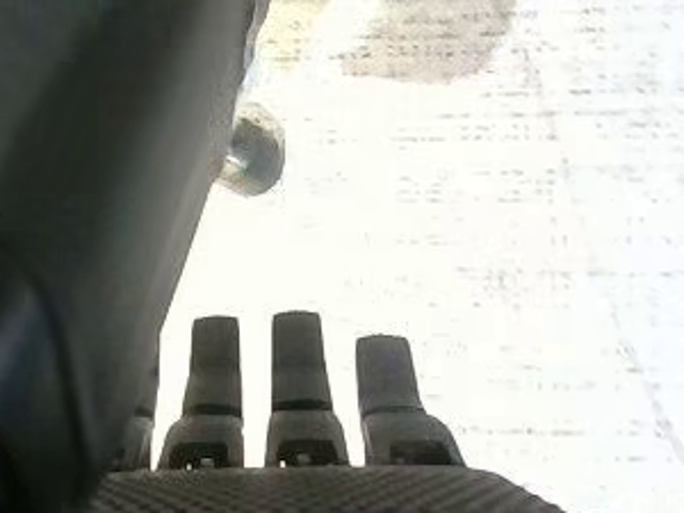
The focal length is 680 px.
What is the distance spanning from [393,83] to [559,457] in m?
0.331

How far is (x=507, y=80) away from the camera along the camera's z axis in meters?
0.607

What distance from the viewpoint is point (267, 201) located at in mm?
584

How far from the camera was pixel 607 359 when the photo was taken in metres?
0.604

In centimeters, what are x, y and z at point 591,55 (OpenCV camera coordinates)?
(18.9, -15.7, 61.4)

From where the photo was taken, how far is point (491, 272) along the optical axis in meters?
0.599

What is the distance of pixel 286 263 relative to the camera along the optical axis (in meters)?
0.583

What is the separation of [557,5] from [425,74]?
112mm

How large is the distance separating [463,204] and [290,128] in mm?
154

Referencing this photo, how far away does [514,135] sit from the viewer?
1.985ft

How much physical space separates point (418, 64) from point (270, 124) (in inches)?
5.02

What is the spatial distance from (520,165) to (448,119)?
0.068 m

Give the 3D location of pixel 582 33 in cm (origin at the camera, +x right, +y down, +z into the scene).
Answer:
(18.2, -17.5, 61.4)

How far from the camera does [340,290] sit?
0.586 m

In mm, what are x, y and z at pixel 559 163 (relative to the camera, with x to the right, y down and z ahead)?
(166, -73, 607)

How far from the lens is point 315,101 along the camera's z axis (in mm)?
592

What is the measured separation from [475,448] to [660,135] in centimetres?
28.4

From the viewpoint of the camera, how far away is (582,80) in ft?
2.008
